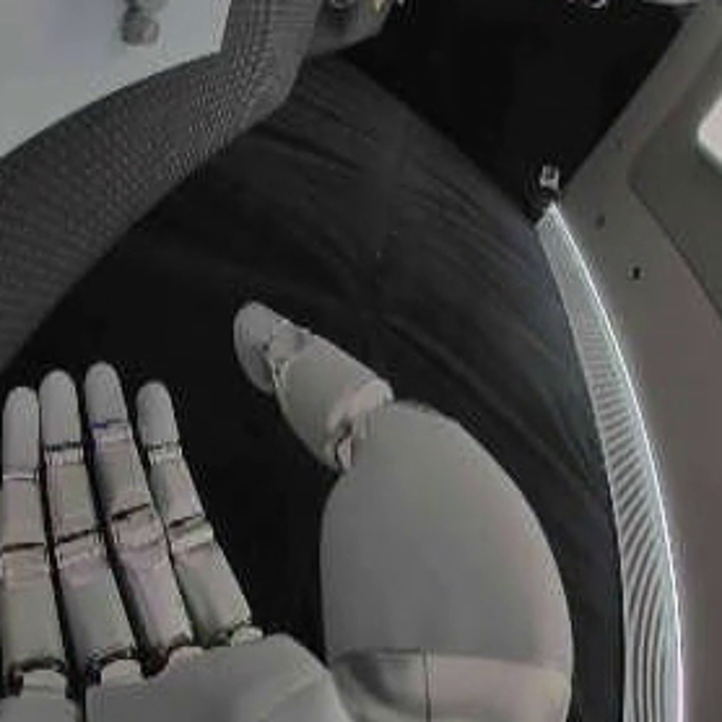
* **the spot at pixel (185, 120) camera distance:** 32 cm
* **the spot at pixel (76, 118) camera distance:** 16 cm
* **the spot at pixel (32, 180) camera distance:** 14 cm
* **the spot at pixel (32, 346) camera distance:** 20 cm
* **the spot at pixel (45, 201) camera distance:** 16 cm
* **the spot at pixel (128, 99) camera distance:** 21 cm
